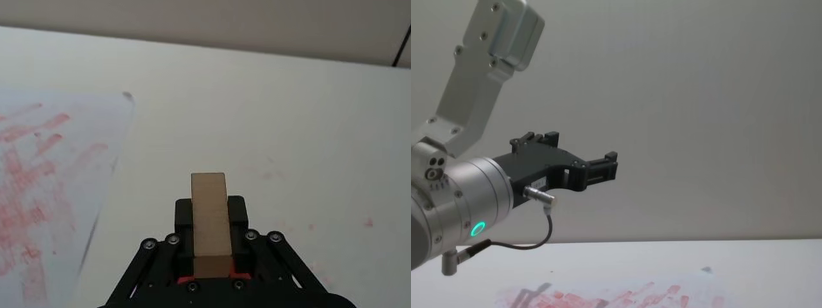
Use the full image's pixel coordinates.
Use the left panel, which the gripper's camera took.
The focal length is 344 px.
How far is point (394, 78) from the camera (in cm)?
39.7
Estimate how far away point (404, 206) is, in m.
0.275
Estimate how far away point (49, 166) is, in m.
0.283
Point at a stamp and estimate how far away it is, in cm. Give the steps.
Pixel: (209, 207)
Endpoints: (192, 225), (230, 224)
Size in pixels = √((230 - 192)² + (225 - 224)²) = 38 px
Actual size ≈ 1.7 cm
Distance = focal length · actual size / size in pixels = 344 · 1.7 / 38 = 15.4 cm
